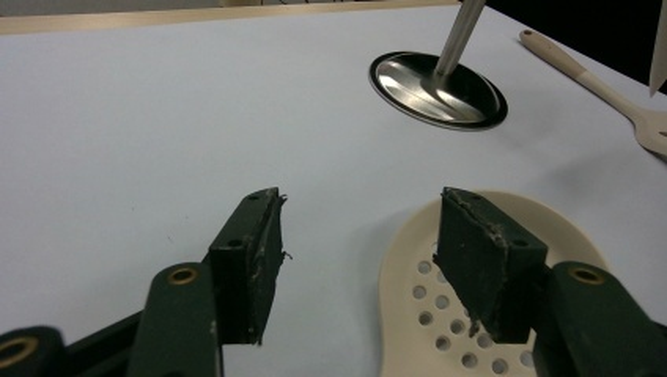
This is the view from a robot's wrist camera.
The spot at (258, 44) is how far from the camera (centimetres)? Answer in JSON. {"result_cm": 35.7}
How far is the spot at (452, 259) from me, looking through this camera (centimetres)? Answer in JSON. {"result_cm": 9.3}
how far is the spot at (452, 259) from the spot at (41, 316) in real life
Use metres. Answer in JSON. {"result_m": 0.170}
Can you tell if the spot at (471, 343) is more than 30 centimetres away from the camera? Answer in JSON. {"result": false}
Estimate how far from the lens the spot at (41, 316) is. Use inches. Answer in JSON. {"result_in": 5.7}
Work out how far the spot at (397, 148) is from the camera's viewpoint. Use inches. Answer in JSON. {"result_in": 10.9}
